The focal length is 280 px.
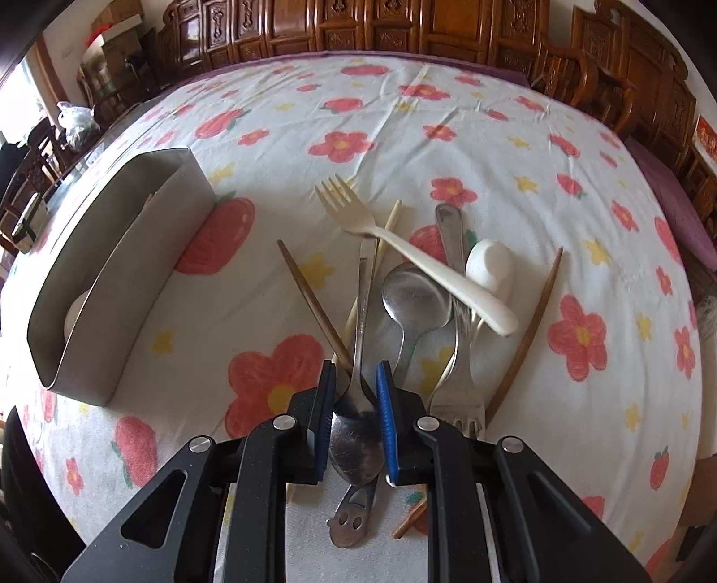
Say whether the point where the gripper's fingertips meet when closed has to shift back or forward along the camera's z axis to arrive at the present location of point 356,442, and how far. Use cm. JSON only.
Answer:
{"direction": "back", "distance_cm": 2.2}

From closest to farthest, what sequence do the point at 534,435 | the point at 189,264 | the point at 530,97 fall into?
the point at 534,435 < the point at 189,264 < the point at 530,97

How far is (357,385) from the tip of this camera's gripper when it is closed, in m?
0.006

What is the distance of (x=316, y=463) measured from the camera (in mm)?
67

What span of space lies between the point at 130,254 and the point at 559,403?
0.890 ft

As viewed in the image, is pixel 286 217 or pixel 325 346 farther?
pixel 286 217

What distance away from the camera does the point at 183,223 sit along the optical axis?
0.554 feet

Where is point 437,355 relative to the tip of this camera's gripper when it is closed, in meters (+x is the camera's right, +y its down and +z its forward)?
(0.040, -0.009, 0.006)

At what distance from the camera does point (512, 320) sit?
11.6 cm

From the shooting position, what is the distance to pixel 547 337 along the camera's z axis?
133 mm

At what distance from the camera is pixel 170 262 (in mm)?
168

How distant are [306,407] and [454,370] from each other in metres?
0.070

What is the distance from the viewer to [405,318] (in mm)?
138

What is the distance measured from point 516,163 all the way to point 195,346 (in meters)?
0.297

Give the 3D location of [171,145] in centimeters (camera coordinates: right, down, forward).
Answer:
(-26.3, -22.3, 27.8)

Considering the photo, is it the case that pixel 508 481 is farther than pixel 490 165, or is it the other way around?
pixel 490 165

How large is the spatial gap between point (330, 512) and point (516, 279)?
16.7 cm

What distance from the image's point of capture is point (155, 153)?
0.574 feet

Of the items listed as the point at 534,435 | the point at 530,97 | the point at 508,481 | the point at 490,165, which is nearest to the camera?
the point at 508,481

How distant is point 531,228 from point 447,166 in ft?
0.281

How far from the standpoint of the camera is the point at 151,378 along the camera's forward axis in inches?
5.41

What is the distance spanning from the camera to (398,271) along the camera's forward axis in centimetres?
15.4

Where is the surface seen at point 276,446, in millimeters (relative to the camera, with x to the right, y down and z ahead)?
(-22, 39, 66)

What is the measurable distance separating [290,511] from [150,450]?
0.096 metres

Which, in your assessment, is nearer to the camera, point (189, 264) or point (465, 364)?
point (465, 364)

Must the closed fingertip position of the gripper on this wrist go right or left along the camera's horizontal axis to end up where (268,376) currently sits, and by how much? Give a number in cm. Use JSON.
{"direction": "left", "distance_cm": 4.7}

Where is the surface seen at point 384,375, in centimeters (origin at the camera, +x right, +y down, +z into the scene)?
(1.1, 2.9, 10.9)
